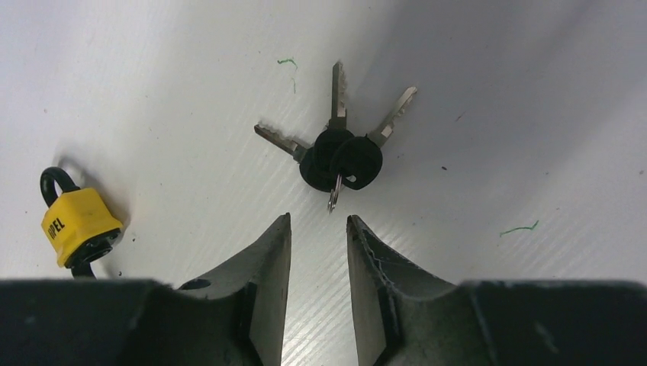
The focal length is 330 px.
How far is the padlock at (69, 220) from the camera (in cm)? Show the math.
Actual span ≈ 4.5 cm
Endpoints: (53, 246), (92, 188)
Span in the image = √((92 - 53)² + (246 - 188)²) = 70 px
Depth = focal length · actual span / span in the image = 330 · 4.5 / 70 = 21.2 cm
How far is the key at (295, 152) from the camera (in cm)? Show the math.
Actual span ≈ 4.3 cm
Endpoints: (274, 132), (332, 188)
Span in the image = √((332 - 274)² + (188 - 132)²) = 81 px
Depth = focal length · actual span / span in the image = 330 · 4.3 / 81 = 17.5 cm
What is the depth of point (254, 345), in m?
0.068
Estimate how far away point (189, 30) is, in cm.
17.6
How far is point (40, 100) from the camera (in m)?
0.221
